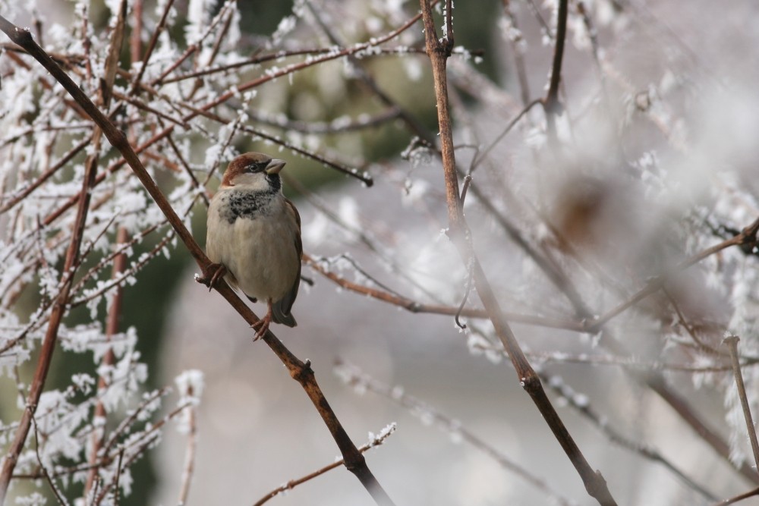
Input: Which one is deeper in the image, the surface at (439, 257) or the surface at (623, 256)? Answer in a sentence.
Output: Checking the surface at (623, 256) against the surface at (439, 257), the farther from the camera turns out to be the surface at (439, 257).
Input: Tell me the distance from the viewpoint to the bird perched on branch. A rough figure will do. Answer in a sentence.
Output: The image puts the bird perched on branch at a depth of 80 centimeters.
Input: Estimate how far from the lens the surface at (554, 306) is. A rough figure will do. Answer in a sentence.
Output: Looking through the camera, the surface at (554, 306) is about 81 centimeters away.
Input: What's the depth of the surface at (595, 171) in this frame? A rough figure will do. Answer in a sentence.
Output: Judging by eye, the surface at (595, 171) is 75 centimeters from the camera.
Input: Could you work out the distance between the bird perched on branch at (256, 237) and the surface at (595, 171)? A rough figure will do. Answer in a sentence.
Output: The bird perched on branch at (256, 237) and the surface at (595, 171) sit about 22 centimeters from each other.
